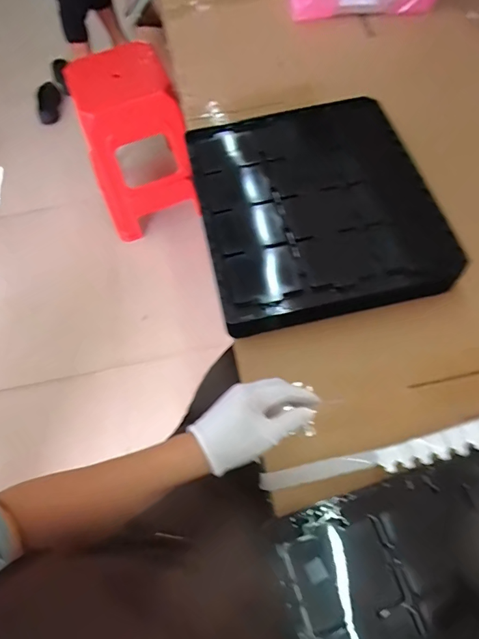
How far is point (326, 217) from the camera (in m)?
0.60
